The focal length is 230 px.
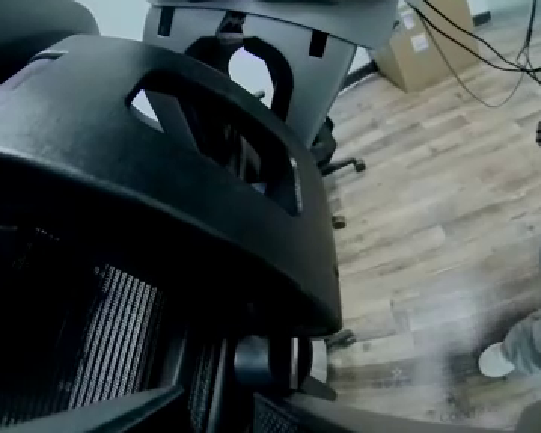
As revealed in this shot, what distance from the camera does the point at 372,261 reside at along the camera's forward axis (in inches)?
43.00

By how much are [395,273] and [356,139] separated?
3.459ft

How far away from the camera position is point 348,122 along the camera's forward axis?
185.3 centimetres

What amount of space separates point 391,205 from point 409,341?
27.37 inches

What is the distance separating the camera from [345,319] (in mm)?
989

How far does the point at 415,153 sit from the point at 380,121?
0.449 meters

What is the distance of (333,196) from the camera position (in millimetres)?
1490

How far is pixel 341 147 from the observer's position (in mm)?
1734

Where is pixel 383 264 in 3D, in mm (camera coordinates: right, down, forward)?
(545, 206, 1056)

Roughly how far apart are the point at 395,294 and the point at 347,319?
0.241 metres

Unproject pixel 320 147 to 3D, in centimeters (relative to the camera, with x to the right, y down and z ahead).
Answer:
(22.8, -31.8, 107.8)

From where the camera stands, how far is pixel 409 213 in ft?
3.729

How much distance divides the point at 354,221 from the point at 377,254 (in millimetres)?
250

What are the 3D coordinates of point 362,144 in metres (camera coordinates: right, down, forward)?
(0.641, -0.514, 1.625)

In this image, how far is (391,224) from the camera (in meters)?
1.162

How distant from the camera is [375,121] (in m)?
1.686

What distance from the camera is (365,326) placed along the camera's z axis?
0.919 m

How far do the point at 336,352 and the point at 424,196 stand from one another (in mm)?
888
